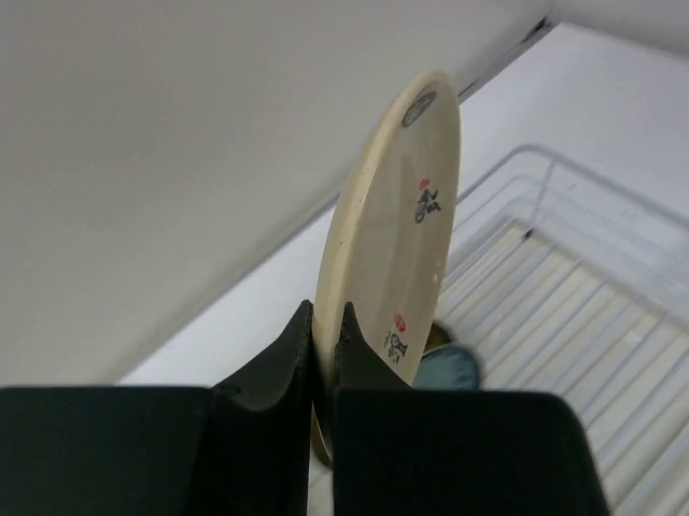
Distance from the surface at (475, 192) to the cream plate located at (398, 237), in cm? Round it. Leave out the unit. 40
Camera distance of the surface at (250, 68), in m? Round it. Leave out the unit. 0.40
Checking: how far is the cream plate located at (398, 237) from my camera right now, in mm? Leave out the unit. 198
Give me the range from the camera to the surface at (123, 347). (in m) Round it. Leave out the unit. 0.51
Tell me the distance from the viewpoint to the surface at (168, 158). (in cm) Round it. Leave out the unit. 40
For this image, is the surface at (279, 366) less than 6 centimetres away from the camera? No
